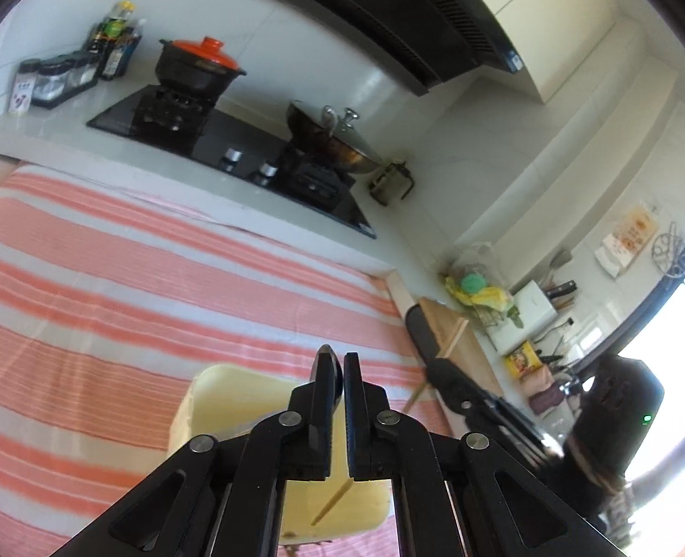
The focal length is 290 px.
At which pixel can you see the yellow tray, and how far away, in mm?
(227, 399), 183 mm

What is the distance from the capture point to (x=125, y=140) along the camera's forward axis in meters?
0.366

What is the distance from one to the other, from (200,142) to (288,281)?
37.2cm

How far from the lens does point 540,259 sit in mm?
794

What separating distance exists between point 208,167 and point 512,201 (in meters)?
0.879

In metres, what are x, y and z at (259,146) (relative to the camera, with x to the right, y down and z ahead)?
(-0.227, -0.366, 0.706)

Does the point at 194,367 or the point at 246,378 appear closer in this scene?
the point at 246,378

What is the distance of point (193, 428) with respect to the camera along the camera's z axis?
0.476ft

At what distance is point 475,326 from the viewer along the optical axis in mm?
838

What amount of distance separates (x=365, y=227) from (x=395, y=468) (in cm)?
73.2

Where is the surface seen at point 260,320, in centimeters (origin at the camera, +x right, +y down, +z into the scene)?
(-11.9, 6.0, 40.0)

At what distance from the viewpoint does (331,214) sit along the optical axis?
0.691 metres

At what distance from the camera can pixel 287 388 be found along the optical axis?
21.6 cm

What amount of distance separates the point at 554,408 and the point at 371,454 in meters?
1.052

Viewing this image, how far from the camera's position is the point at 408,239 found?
3.313ft

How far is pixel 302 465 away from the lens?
64mm

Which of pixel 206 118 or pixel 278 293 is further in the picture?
pixel 206 118

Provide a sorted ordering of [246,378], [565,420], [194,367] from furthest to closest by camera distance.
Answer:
[565,420] > [194,367] > [246,378]
